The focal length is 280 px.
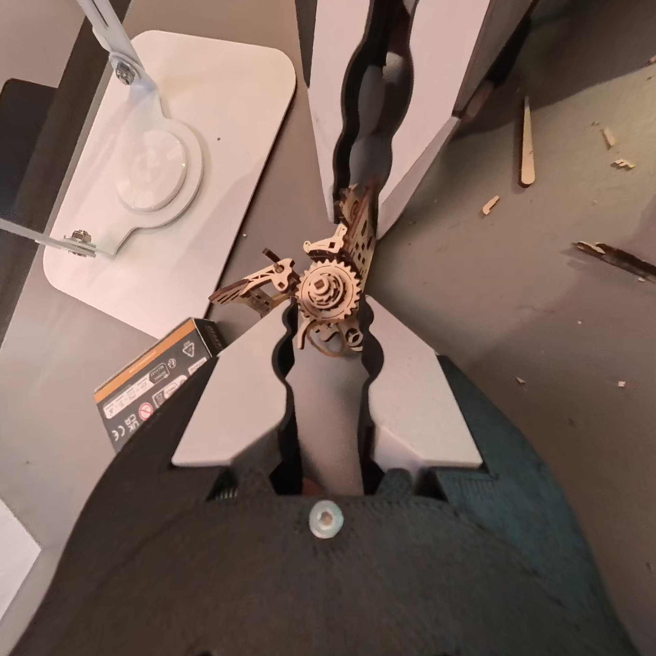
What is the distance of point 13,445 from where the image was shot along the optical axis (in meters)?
0.23

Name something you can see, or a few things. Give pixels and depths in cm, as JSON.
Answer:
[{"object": "small wooden model", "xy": [328, 287], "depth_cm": 13.2}, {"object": "white base plate", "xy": [198, 142], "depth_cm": 20.4}, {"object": "wooden stick", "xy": [527, 142], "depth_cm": 15.7}]

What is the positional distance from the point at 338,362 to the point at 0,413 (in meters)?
0.30

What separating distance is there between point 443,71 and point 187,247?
18.2 cm

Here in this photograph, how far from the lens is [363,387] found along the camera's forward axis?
0.17 m

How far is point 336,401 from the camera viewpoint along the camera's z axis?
17.4 centimetres

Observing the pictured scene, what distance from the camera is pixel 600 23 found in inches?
6.16

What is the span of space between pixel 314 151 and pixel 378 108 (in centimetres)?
4.8

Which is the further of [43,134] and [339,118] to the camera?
[43,134]

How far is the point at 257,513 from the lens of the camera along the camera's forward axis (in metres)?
0.05

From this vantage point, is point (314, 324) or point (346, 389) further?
point (346, 389)

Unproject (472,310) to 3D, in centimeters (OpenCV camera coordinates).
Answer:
(8.4, -1.0, 16.1)

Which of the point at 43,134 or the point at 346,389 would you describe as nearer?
the point at 346,389

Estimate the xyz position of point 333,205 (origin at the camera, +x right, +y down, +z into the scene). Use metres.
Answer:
(0.003, -0.070, 0.157)

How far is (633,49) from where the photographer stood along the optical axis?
15.2 cm

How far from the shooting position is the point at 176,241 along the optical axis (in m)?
0.21

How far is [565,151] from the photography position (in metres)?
0.16

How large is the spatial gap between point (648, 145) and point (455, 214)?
100 mm
